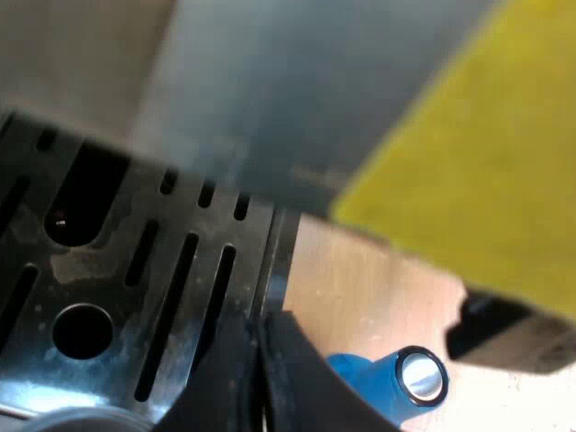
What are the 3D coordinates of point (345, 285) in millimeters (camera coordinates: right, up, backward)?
(29, -35, -278)

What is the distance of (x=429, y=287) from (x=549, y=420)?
0.089 meters

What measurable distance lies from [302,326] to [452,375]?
196 millimetres

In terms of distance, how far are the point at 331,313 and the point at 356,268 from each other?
30 mm

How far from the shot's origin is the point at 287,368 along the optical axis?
0.295 ft

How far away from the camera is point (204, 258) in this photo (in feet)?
0.703

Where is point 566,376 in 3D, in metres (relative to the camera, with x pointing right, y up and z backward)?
(0.149, -0.086, -0.297)

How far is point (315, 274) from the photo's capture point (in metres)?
0.275

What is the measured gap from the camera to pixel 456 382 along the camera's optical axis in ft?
0.901

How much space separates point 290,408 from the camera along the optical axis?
79 mm

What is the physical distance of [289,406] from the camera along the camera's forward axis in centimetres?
7.9

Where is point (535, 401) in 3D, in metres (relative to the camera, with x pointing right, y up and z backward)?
(0.127, -0.095, -0.284)

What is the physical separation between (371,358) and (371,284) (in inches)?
1.48

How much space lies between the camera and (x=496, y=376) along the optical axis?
0.928 feet

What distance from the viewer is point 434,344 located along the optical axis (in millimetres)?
280

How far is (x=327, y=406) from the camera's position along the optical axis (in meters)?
0.080

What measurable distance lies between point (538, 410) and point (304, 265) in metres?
0.141
